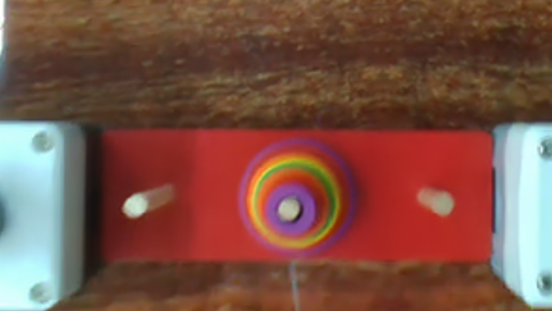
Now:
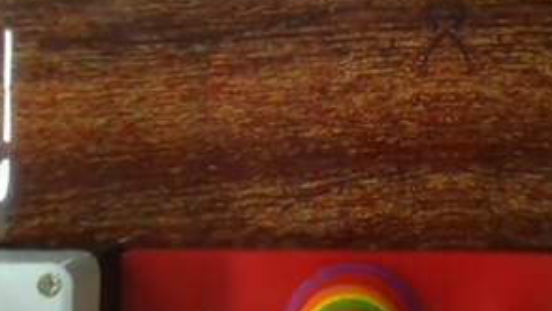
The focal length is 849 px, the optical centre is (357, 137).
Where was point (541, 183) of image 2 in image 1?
[458, 74]
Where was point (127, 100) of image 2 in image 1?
[104, 3]
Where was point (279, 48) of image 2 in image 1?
out of view
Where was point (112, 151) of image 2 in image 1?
[92, 47]
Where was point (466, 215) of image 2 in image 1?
[395, 101]
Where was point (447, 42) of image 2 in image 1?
out of view
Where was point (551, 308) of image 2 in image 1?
[464, 175]
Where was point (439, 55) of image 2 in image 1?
out of view
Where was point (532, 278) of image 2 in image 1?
[449, 151]
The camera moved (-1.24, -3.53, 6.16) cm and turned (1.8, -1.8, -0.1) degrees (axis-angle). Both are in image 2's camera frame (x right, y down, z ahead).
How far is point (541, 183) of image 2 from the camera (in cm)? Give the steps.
Match in image 1: (458, 74)
Lens distortion: small
With the camera's turn undone = (458, 74) rotated by (-1.8, 1.8, 0.1) degrees = (485, 101)
Shift in y = 101 - 183 = -82 px
Pixels from centre = 101 - 137 = -36 px
Depth = (focal length * move down - pixels from centre * move ahead) / shift = (849 * (-3.53) - (-36) * 6.16) / (-82) = (-2996.97 - (-221.76)) / (-82) = -2775.21 / (-82) = 33.8 cm
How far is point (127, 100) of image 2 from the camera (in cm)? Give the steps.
Match in image 1: (104, 3)
Lens distortion: small
With the camera's turn undone = (104, 3) rotated by (-1.8, 1.8, 0.1) degrees = (134, 31)
Shift in y = 31 - 100 = -69 px
Pixels from centre = 31 - 137 = -106 px
Depth = (focal length * move down - pixels from centre * move ahead) / shift = (849 * (-3.53) - (-106) * 6.16) / (-69) = (-2996.97 - (-652.96)) / (-69) = -2344.01 / (-69) = 34.0 cm
